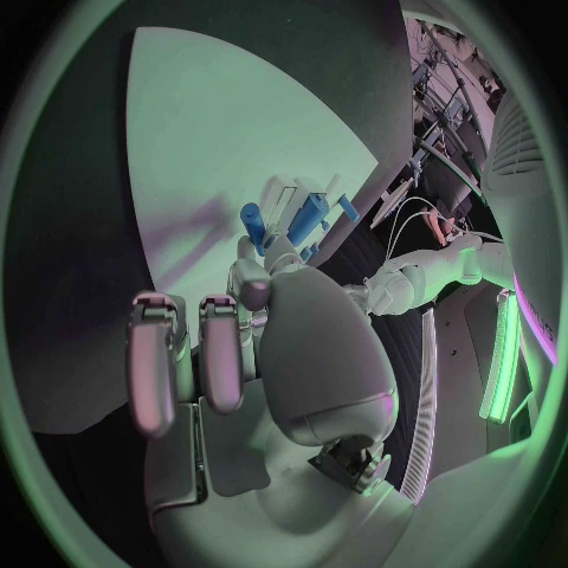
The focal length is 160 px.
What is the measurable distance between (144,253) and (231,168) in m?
0.080

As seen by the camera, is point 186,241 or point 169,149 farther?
point 186,241

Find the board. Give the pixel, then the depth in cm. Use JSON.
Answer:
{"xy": [225, 142], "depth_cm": 8.1}

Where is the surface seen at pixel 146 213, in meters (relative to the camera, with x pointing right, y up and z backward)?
(-0.081, 0.034, -0.074)

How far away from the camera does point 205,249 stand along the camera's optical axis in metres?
0.139

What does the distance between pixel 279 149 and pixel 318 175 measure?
0.263 feet

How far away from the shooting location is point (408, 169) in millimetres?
1017

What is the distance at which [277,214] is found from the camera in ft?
0.523

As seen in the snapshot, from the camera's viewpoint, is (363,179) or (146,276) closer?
(146,276)

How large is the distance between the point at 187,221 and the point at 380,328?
169.8 centimetres

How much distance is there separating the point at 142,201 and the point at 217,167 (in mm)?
50

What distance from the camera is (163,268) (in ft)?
0.375

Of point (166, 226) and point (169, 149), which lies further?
point (166, 226)

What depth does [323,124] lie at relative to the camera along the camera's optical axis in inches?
4.54

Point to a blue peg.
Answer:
[252, 223]

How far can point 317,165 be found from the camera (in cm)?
15.7

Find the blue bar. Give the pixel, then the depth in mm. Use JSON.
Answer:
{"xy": [310, 215], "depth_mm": 165}

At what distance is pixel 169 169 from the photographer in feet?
0.224

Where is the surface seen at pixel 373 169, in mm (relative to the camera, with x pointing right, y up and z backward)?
(202, 196, -275)

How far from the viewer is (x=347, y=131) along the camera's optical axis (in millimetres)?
141
